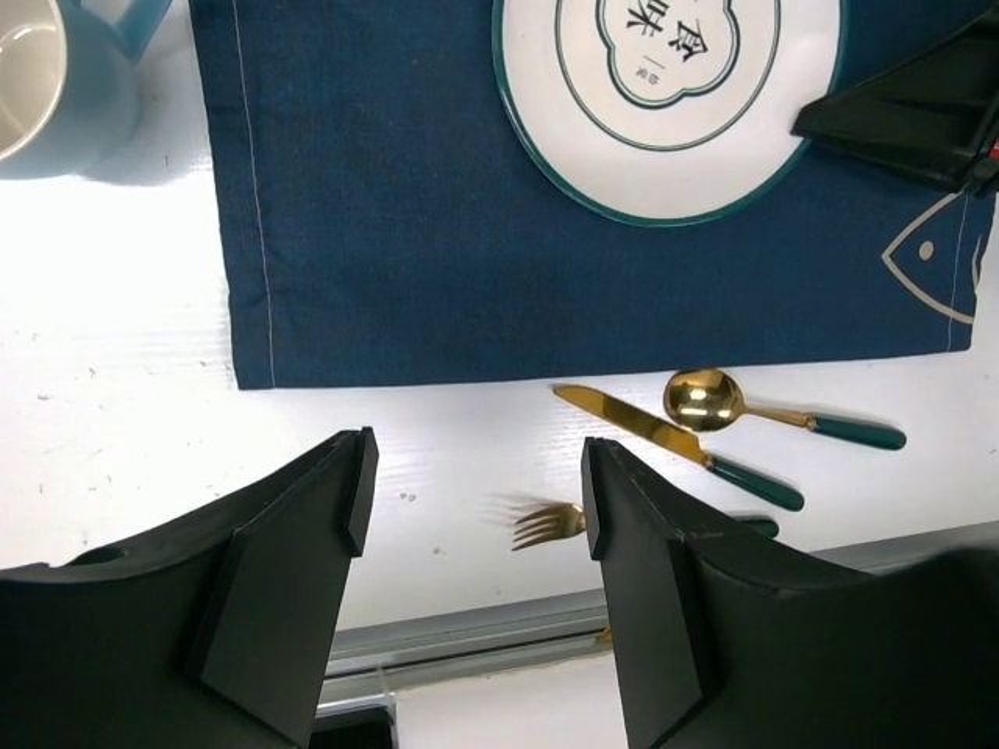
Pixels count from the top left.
With respect to the gripper, is the gold fork seen at column 545, row 523 located on the left or on the right?
right
How far does the TCP still need to travel forward to reach the level of the gold fork seen at column 545, row 523, in centimetres? Roughly is fine.
about 9 cm
